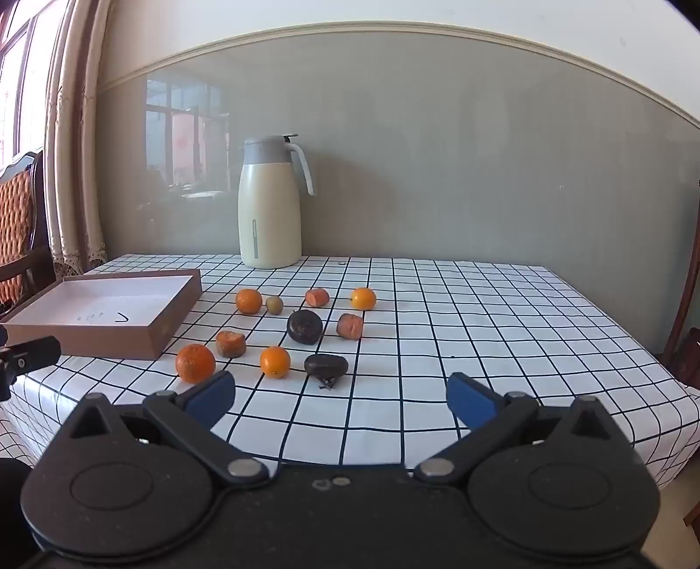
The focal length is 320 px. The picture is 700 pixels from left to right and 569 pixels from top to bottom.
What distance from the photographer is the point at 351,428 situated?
0.844ft

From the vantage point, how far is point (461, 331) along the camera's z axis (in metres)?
0.412

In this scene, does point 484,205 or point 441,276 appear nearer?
point 441,276

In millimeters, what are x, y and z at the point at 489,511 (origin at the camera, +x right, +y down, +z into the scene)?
(25, 36, 42)

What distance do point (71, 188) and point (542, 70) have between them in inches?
50.55

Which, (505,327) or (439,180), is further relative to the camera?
(439,180)

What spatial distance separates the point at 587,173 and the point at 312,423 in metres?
0.827

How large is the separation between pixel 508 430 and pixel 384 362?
0.939 feet

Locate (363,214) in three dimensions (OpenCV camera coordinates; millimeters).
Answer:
(49, -185, 717)

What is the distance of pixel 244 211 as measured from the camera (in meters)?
0.620

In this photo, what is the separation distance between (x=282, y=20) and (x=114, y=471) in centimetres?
88.7

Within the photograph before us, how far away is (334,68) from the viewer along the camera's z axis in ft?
1.978

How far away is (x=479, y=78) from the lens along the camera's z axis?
565mm

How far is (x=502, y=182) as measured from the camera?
2.122 ft

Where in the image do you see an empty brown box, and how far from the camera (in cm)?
(110, 315), 43.3 cm

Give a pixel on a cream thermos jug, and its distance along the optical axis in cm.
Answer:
(270, 204), 60.7 cm

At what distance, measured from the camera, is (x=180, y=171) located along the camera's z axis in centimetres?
72.9

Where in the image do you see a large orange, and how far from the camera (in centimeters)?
(195, 362), 29.6 centimeters

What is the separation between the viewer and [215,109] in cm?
66.4

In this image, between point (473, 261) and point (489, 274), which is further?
point (473, 261)

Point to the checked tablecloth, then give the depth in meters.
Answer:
(481, 315), 0.452 meters
